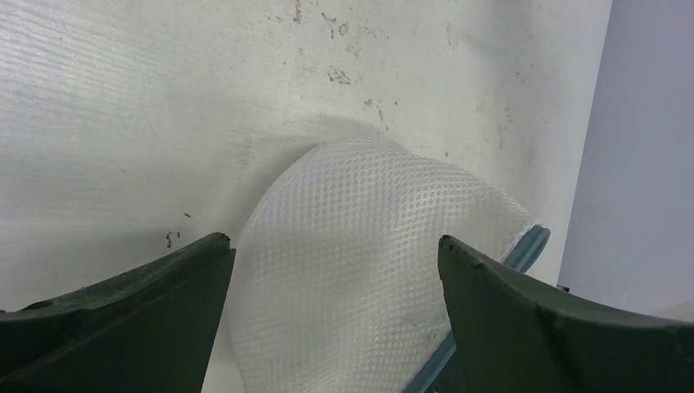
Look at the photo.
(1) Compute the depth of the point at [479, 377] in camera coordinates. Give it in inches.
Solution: 4.0 in.
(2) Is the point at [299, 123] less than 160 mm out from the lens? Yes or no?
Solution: No.
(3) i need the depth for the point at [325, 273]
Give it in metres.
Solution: 0.182 m.
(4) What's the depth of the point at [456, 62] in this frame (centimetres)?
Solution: 34.6 cm.
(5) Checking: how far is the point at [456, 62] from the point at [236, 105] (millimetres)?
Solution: 237 mm.
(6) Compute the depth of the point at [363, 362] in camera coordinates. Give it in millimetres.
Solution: 183 mm.
